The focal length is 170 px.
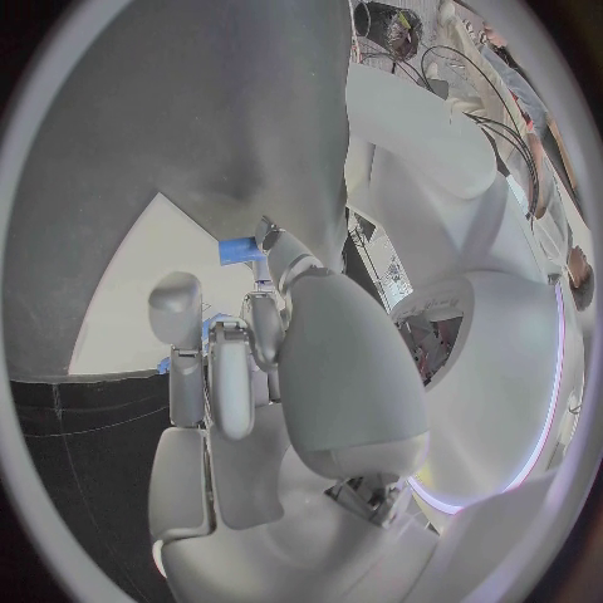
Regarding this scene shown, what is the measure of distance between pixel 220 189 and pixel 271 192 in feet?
0.160

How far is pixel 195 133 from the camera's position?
0.230 feet

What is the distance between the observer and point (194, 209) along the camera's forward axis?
0.365ft

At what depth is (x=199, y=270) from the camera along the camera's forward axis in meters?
0.169

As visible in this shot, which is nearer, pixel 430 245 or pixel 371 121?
pixel 371 121

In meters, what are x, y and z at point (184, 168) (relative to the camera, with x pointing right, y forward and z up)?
(-0.072, 0.083, 0.069)

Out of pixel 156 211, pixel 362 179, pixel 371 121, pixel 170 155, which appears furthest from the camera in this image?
pixel 362 179

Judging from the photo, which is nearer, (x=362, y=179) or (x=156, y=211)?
(x=156, y=211)

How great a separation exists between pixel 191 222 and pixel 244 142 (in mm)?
67

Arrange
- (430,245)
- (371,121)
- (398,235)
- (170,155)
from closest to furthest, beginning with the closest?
(170,155), (371,121), (430,245), (398,235)

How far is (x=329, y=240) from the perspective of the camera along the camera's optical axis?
28.2 centimetres

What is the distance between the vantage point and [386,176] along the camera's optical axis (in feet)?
0.712

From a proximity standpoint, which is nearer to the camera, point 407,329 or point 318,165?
point 318,165

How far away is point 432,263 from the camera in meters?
0.172

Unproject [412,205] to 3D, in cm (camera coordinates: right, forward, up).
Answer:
(15.5, 17.8, 10.1)

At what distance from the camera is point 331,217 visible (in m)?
0.231

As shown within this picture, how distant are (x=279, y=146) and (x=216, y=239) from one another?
0.090 metres

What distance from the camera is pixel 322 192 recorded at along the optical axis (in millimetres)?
177

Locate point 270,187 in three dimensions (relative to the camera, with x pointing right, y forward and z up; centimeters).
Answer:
(-2.2, 13.7, 8.0)

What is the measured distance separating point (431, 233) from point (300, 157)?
0.552 ft

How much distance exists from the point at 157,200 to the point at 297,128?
11.0 cm

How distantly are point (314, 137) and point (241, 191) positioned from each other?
72 mm

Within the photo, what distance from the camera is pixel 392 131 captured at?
137 mm
